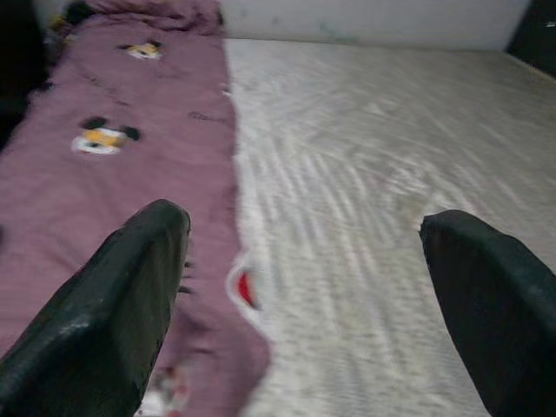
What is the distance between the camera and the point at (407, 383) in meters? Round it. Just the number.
0.44
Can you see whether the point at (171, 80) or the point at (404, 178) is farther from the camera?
point at (171, 80)
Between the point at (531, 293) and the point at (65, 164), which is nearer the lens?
point at (531, 293)
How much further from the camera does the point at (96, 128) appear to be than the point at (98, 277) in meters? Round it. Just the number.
0.68
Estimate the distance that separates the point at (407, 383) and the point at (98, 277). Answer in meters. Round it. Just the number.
0.47
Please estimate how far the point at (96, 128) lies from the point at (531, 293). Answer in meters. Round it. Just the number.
0.83
